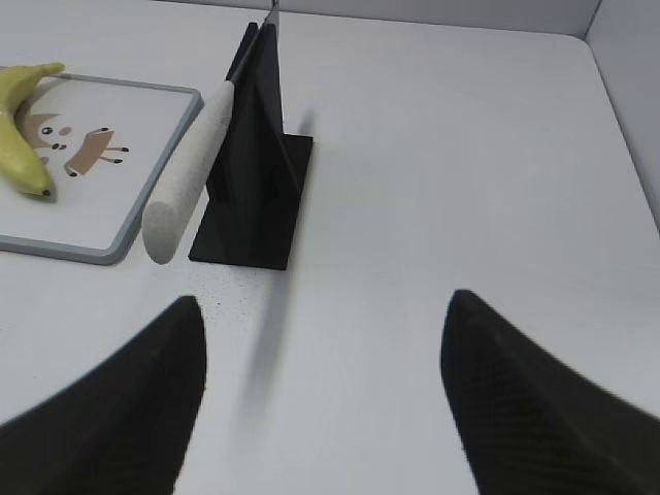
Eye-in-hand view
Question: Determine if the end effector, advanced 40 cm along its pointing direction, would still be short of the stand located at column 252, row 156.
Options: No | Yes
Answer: No

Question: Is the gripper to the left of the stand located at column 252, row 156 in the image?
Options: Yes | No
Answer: No

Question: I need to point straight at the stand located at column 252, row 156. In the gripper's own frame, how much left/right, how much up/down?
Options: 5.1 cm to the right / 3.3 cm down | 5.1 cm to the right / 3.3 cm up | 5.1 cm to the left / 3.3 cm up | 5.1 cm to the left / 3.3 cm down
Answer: 5.1 cm to the left / 3.3 cm down

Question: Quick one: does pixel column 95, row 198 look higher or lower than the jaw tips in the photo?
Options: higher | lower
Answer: higher

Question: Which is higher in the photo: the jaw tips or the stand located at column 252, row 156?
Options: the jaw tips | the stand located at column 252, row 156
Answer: the stand located at column 252, row 156

